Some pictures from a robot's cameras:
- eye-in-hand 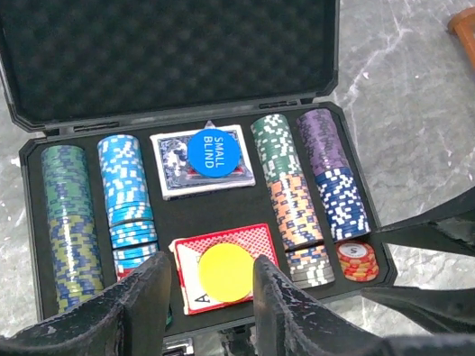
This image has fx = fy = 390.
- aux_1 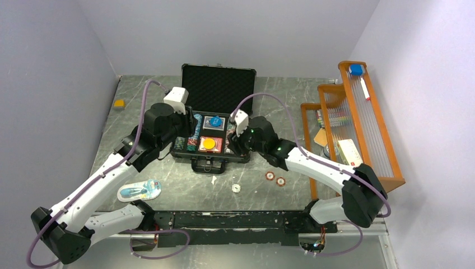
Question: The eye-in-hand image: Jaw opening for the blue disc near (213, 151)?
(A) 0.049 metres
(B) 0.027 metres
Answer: (A)

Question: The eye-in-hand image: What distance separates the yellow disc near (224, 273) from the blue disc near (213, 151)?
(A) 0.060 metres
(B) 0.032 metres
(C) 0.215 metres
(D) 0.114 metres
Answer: (D)

